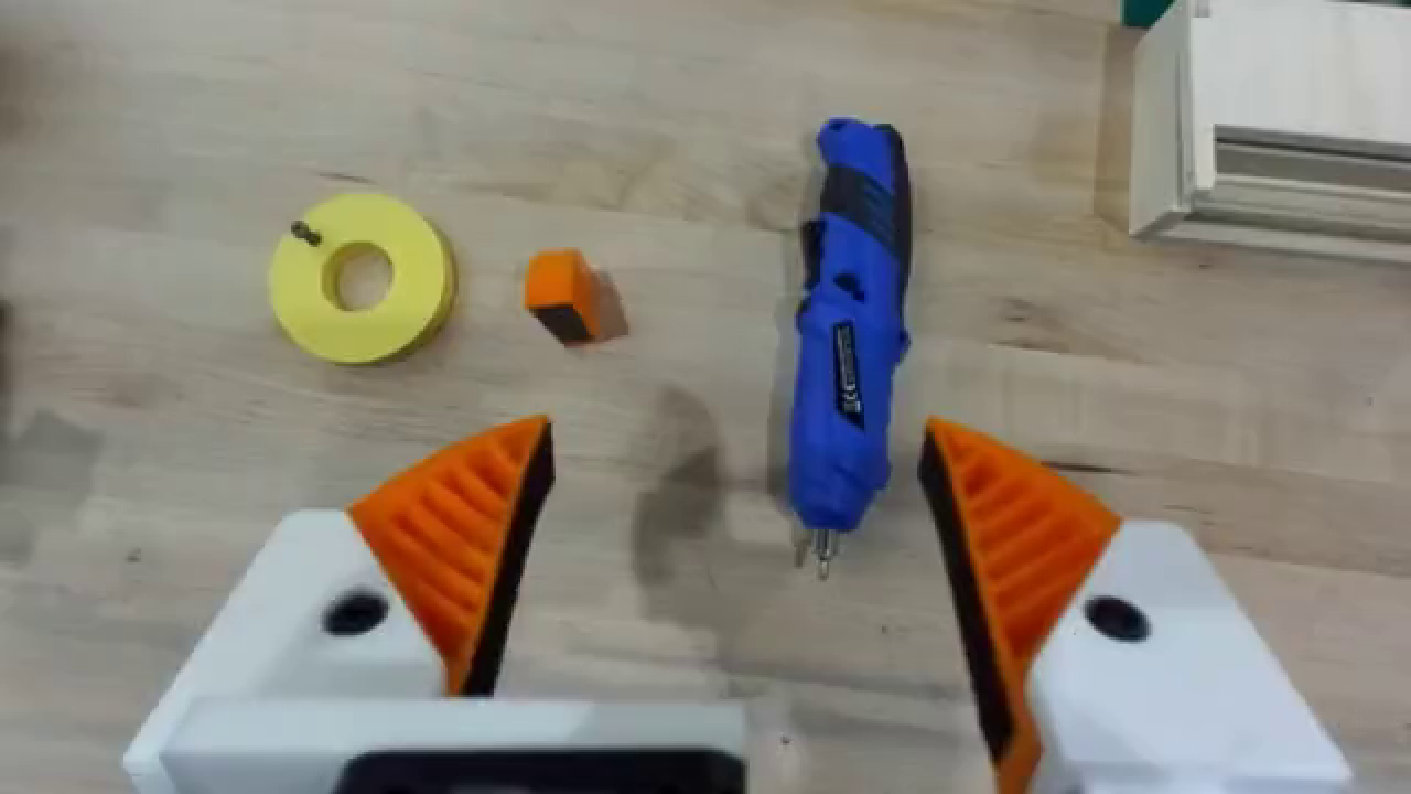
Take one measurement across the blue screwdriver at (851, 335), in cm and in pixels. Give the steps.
Physical size ≈ 20.6 cm
Edges: (840, 535), (863, 121)
Size in the image = √((863 - 840)² + (535 - 121)²) = 415 px
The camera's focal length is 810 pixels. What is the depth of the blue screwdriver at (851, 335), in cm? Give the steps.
Depth = focal length × physical size / size in the image = 810 × 20.6 / 415 = 40.2 cm
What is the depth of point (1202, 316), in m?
0.430
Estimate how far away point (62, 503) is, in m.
0.409
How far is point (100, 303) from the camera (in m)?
0.424
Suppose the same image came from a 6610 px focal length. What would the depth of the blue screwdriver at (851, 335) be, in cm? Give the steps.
Depth = focal length × physical size / size in the image = 6610 × 20.6 / 415 = 328.1 cm
